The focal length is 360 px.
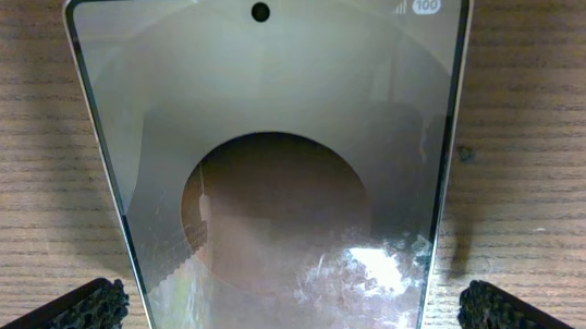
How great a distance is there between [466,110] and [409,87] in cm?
1.7

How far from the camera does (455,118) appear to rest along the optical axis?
7.9 cm

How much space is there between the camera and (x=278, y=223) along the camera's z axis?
0.296ft

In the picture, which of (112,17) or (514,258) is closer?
(112,17)

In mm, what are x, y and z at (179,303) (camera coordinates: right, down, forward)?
(-33, 40, 101)

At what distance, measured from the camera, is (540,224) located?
0.09 m

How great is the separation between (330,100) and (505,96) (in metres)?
0.04

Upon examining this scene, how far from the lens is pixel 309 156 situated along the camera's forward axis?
0.272 ft

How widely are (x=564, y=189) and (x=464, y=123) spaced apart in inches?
1.33

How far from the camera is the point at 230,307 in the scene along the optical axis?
10.1 centimetres

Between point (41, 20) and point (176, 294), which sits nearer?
point (41, 20)

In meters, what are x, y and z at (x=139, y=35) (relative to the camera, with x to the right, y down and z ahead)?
(-0.032, -0.027, 0.074)

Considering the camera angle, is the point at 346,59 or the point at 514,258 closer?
the point at 346,59

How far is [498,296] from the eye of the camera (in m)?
0.08

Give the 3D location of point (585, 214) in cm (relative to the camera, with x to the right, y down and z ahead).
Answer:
(7.7, 1.3, 9.2)

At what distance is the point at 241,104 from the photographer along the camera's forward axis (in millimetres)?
78

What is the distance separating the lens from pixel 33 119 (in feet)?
0.28

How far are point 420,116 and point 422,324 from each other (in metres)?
0.06

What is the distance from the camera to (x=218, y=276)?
0.10 metres

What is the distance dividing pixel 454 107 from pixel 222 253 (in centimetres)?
6.7
